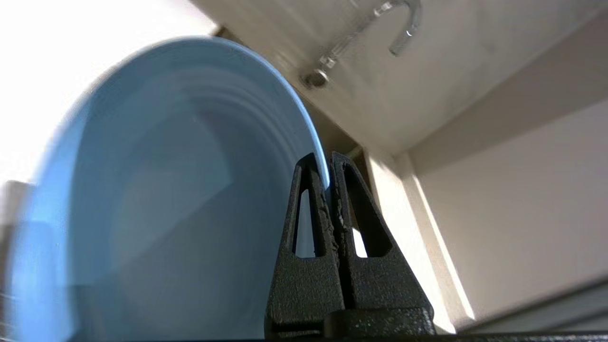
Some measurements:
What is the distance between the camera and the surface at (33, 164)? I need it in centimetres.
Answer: 25.9cm
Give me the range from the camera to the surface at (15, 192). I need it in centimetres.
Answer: 24.4cm
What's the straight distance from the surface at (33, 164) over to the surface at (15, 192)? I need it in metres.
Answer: 0.027m
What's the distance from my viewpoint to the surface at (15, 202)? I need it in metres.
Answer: 0.242m
